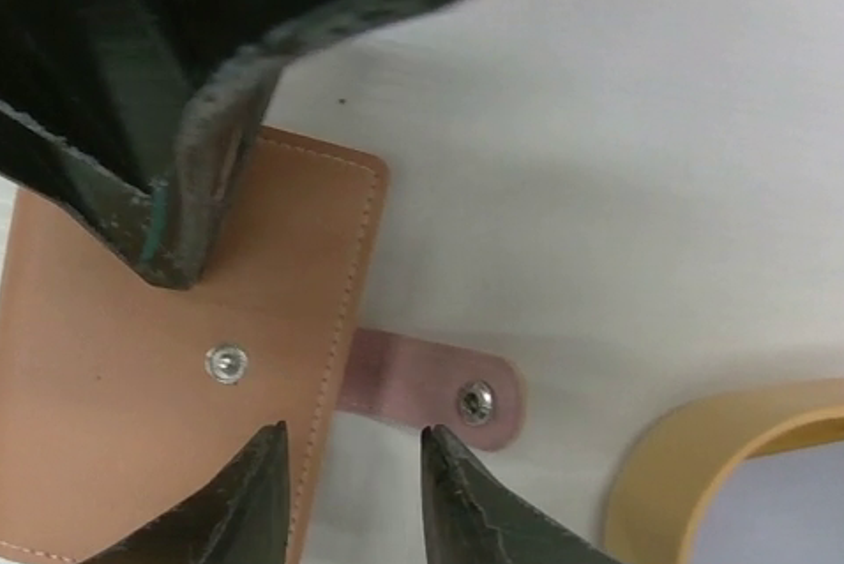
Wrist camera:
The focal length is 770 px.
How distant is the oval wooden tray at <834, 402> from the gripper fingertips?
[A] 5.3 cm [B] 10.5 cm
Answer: B
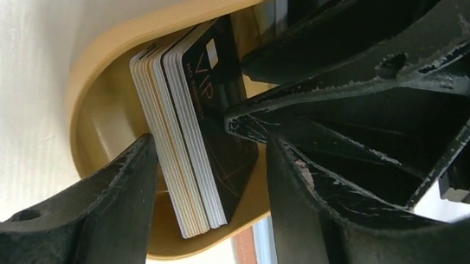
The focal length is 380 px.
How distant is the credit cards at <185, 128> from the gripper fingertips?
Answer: 1.5 cm
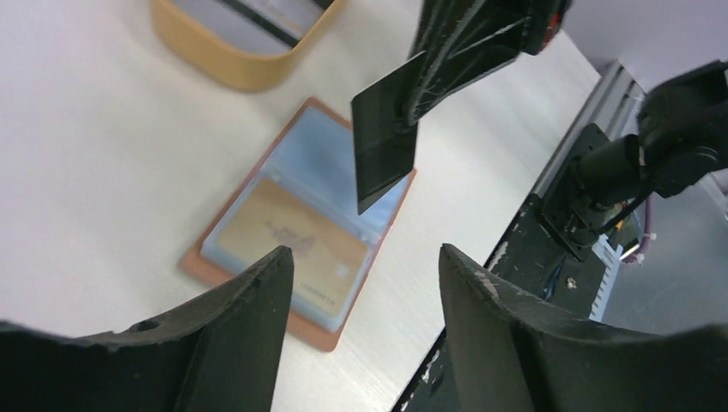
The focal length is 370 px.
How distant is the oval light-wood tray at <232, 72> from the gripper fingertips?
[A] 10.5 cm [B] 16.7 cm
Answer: B
